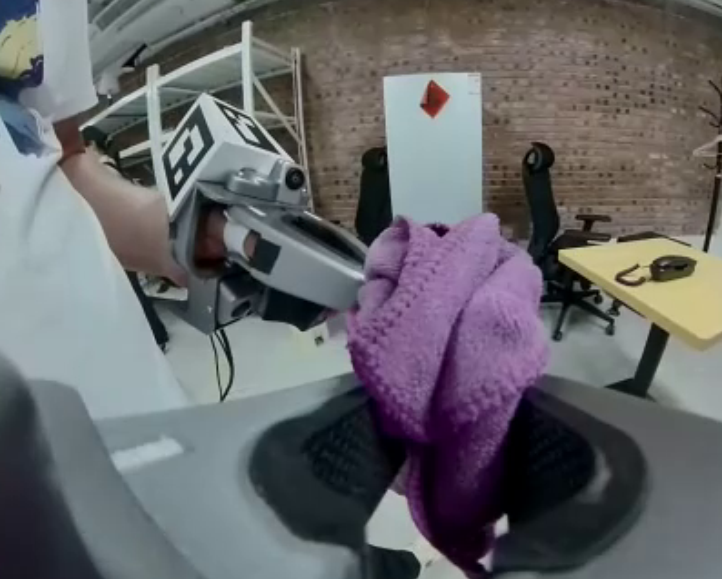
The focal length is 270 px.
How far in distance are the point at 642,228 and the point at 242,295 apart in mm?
2754

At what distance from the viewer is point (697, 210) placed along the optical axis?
118.2 cm

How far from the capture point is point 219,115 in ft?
0.581

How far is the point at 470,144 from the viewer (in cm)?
121.3

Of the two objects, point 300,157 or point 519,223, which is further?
point 300,157

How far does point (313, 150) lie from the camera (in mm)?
2105

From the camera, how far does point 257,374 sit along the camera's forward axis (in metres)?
1.715

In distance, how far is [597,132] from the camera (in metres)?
1.303

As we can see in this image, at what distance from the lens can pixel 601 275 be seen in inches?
23.11

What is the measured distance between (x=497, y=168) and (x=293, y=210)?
2001 millimetres

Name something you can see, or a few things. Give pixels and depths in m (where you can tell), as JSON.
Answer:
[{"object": "telephone", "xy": [662, 264], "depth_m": 0.452}, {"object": "cloth", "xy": [451, 361]}]

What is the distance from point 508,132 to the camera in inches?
61.41

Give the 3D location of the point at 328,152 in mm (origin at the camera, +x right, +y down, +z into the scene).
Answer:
(-304, -1066, 2075)

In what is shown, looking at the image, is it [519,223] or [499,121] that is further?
[519,223]

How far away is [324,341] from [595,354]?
1.633 meters

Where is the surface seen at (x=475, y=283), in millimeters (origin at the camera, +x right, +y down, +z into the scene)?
(36, -1, 84)

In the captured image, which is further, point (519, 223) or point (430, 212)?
point (519, 223)

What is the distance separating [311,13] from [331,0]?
0.616 ft
